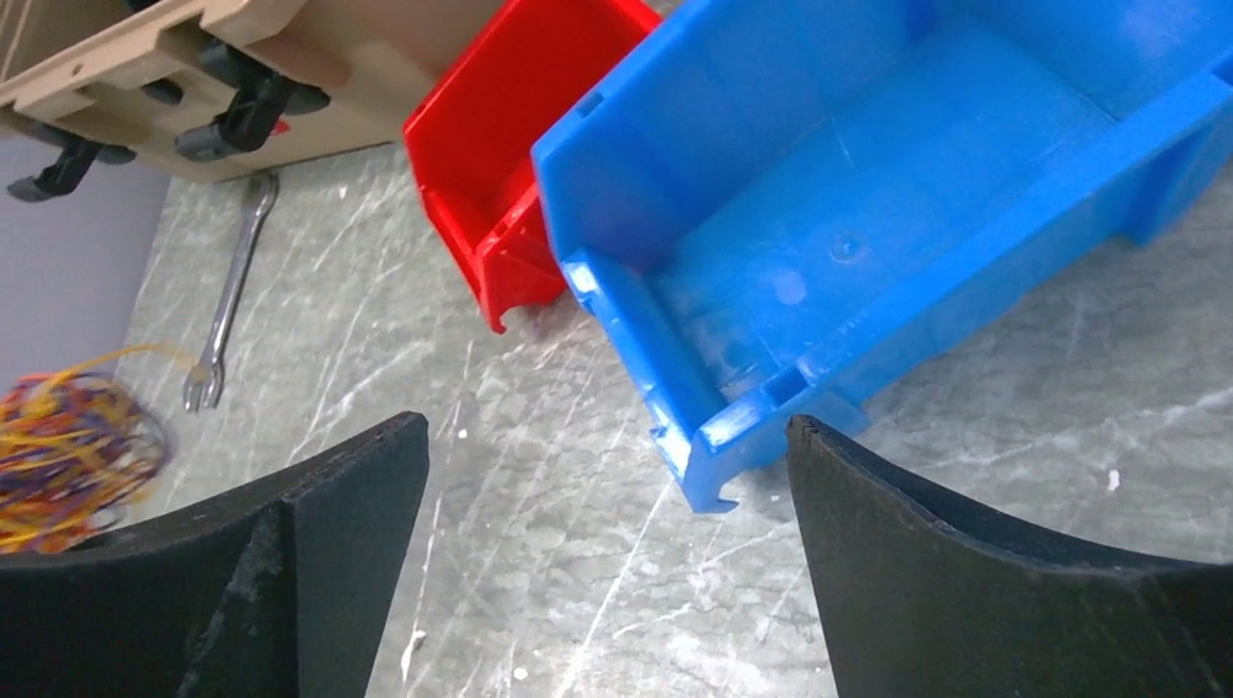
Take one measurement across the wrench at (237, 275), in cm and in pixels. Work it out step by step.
Physical size ≈ 22.6 cm
Edge pixels: (195, 411), (269, 173)
Size in the image = sqrt((269 - 195)^2 + (411 - 173)^2) = 249 px
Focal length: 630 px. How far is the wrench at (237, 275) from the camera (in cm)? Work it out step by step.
Depth = focal length * physical size / size in the image = 630 * 22.6 / 249 = 57.2 cm
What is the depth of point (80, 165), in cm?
48.0
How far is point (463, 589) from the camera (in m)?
0.37
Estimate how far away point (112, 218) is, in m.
0.69
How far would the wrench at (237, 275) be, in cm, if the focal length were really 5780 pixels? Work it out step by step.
Depth = focal length * physical size / size in the image = 5780 * 22.6 / 249 = 524.6 cm
